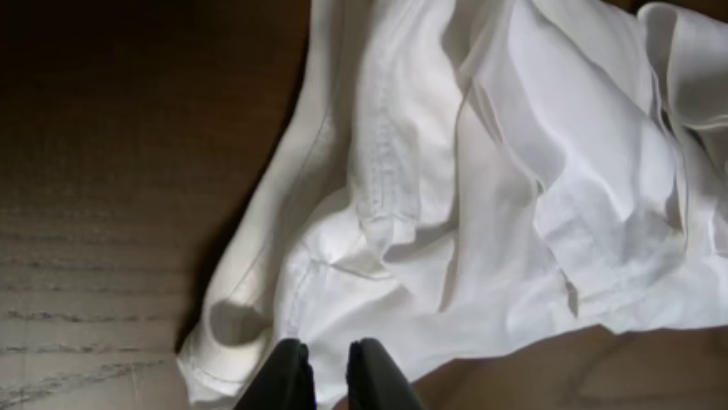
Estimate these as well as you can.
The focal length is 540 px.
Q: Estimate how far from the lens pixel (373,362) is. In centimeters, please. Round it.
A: It's about 8 cm away.
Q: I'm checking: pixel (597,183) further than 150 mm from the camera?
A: Yes.
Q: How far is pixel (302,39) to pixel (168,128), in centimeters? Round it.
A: Best guess: 5 cm.
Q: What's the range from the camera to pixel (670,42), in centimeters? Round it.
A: The camera is 27 cm from pixel (670,42).
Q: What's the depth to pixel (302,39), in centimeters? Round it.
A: About 18 cm.
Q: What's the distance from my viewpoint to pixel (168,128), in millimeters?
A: Looks like 163 mm.
